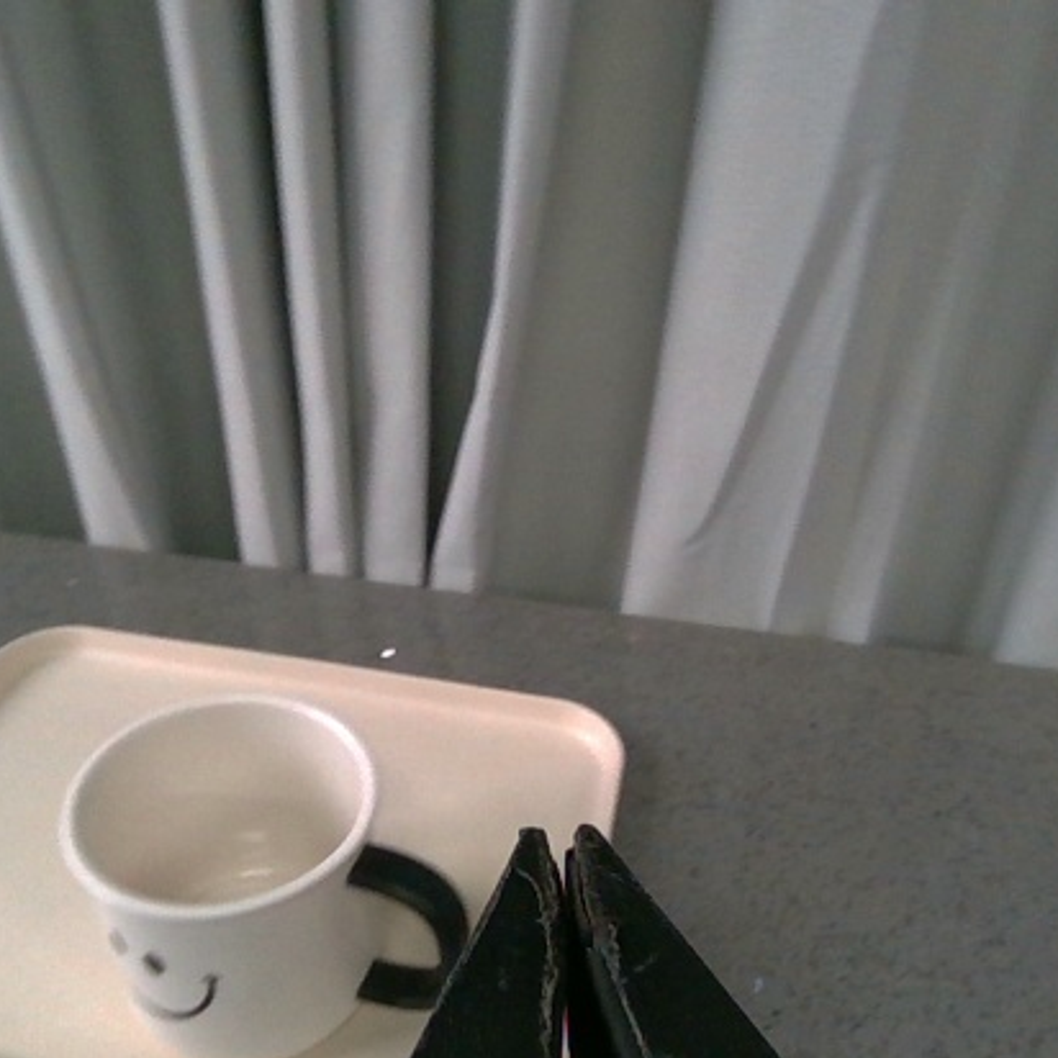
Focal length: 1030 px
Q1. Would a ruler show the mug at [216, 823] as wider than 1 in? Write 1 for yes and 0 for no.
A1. 1

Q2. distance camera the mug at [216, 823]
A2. about 14.2 in

